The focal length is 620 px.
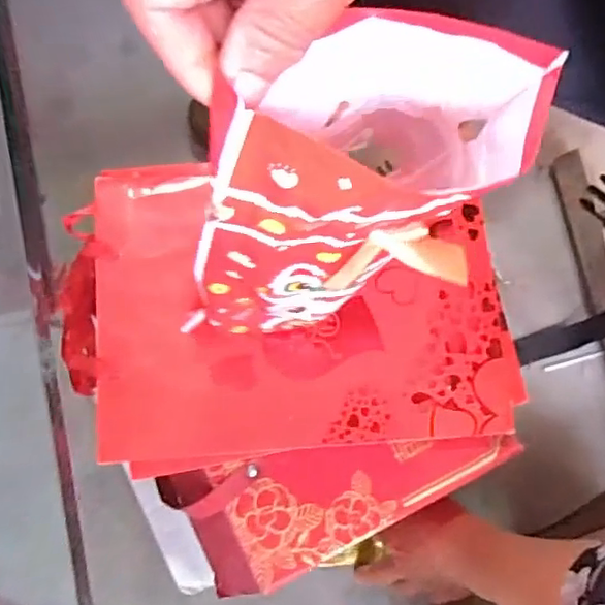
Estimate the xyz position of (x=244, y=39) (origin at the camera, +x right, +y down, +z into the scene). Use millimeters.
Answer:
(-17, -75, 177)

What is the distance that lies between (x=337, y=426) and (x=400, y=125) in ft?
0.632

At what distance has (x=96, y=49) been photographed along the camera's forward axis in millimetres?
707

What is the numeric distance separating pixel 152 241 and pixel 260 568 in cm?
22.2

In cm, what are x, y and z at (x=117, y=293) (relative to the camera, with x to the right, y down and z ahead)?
(-12.0, -0.6, 40.3)

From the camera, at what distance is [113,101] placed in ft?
2.298

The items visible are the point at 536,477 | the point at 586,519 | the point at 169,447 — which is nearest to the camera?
the point at 169,447

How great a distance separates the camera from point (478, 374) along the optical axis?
406 mm

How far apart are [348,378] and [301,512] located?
0.091 metres

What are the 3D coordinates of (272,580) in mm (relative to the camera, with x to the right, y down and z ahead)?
(-19, 173, 386)

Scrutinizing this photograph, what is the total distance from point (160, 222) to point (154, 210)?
1.1 cm

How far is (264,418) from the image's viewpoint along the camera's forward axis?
39.9 cm

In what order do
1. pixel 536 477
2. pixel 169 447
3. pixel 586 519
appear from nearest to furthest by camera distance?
pixel 169 447 → pixel 586 519 → pixel 536 477

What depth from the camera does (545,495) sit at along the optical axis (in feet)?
2.015

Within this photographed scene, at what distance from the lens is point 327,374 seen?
0.407m

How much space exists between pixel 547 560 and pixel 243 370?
0.225 metres

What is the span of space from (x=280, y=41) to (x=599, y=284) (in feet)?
1.752

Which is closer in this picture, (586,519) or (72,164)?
(586,519)

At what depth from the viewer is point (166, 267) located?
0.411 metres

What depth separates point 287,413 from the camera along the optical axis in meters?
0.401

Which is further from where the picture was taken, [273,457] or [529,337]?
[529,337]

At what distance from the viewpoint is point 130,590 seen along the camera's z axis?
58.2 cm
